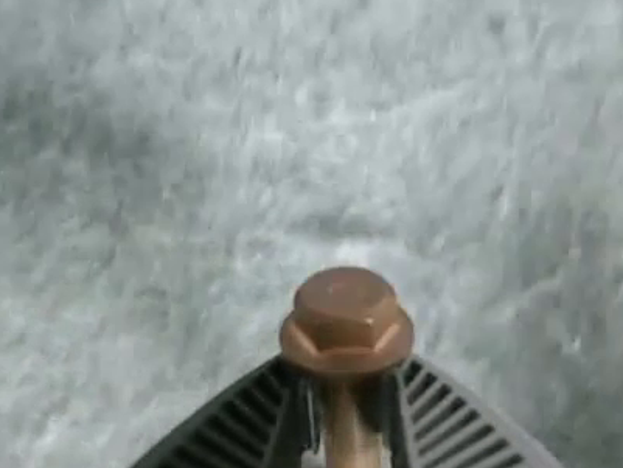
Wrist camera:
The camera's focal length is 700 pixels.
Need to know how much deeper the spot at (614, 232) is than the copper bolt seen at (345, 325).
A. 10.3 cm
B. 5.3 cm
A

Please estimate how far the copper bolt seen at (345, 325) lies from the spot at (499, 349).
A. 3.4 cm
B. 7.7 cm
C. 11.5 cm
D. 5.1 cm
C

What is the depth value of the spot at (258, 303)?
A. 14.4 cm
B. 30.9 cm
C. 9.8 cm
D. 21.1 cm
D

